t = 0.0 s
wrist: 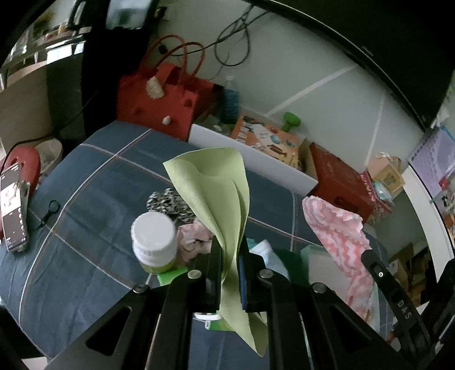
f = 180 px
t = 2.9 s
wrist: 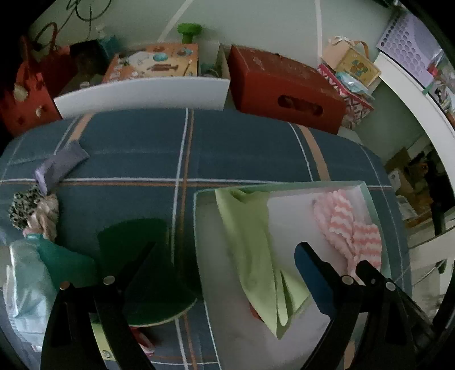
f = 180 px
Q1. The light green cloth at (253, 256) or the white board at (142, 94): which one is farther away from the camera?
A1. The white board

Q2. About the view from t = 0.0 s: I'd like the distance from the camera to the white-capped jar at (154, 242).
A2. 16.9cm

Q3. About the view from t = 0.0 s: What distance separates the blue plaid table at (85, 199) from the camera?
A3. 24.3cm

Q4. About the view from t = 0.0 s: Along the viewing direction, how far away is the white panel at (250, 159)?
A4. 47.4cm

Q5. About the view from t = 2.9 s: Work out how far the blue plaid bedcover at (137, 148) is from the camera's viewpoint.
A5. 21.8cm

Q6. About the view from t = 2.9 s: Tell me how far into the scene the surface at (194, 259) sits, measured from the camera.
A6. 17.3cm

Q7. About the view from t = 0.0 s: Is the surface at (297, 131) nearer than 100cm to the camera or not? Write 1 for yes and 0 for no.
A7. 1

